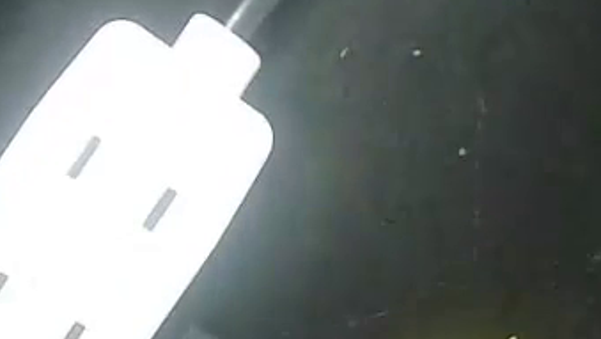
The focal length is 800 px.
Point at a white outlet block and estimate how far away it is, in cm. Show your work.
Position in the image: (89, 263)
Opposite edges: (15, 137), (203, 265)
Span in the image = sqrt((203 - 15)^2 + (265 - 137)^2) = 227 px
Physical span ≈ 3.0 cm
Depth = focal length * physical span / span in the image = 800 * 3.0 / 227 = 10.6 cm
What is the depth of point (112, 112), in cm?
10.7
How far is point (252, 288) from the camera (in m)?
0.13
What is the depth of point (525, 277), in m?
0.14
